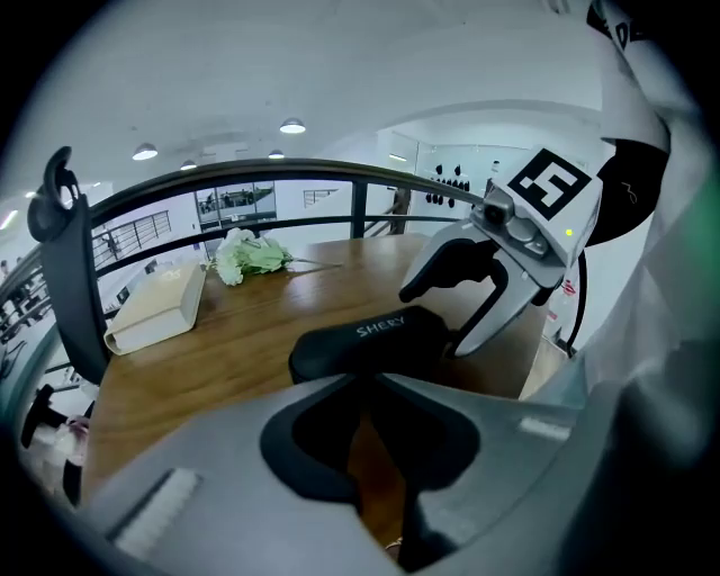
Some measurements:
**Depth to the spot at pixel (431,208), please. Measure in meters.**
approximately 3.799 m

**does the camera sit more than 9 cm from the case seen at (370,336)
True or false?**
true

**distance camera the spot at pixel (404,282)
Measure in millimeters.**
approximately 181 mm

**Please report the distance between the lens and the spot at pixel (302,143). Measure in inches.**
approximately 138.5 in

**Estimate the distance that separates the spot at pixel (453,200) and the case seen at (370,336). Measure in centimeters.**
approximately 432.8 cm

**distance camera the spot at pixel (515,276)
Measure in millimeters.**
approximately 113 mm

